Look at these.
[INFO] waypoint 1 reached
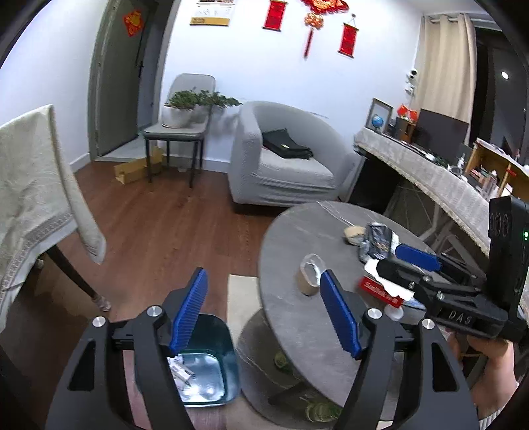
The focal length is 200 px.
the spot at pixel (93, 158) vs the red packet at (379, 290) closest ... red packet at (379, 290)
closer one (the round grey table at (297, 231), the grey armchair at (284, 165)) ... round grey table
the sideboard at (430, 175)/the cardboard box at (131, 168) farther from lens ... cardboard box
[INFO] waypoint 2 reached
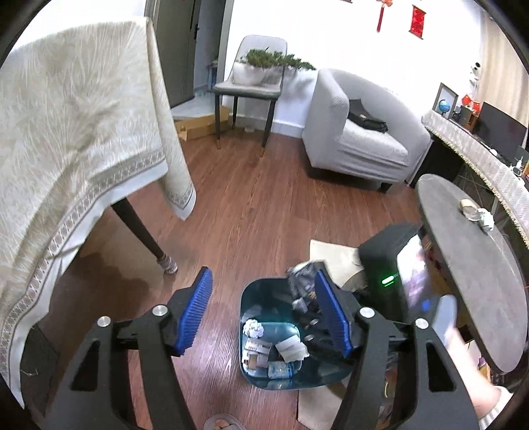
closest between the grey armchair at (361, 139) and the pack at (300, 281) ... pack
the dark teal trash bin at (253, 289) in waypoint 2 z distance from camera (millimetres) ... 397
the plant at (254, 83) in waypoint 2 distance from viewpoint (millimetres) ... 1071
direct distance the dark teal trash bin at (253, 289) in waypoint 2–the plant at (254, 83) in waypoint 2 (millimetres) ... 1204
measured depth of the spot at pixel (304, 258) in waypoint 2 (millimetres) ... 777
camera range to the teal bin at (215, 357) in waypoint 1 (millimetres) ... 547
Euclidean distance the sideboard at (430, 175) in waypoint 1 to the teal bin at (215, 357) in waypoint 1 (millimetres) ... 1321
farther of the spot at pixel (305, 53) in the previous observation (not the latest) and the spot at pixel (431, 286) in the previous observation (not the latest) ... spot at pixel (305, 53) in the previous observation (not the latest)
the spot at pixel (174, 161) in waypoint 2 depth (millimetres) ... 354
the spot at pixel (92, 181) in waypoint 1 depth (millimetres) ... 1221
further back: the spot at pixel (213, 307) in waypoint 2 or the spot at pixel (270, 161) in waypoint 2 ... spot at pixel (270, 161) in waypoint 2
